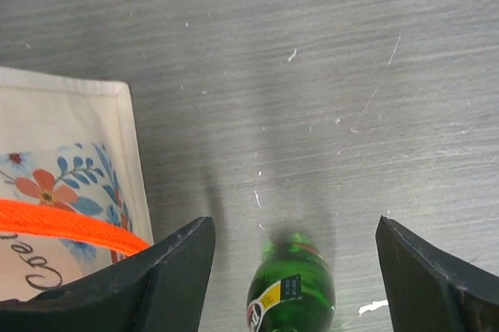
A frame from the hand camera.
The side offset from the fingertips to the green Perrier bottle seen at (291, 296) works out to 3 mm to the left.
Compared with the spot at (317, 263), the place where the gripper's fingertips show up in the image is higher.
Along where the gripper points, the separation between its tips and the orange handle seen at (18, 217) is 14 mm.
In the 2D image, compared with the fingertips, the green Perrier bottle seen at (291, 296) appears lower.
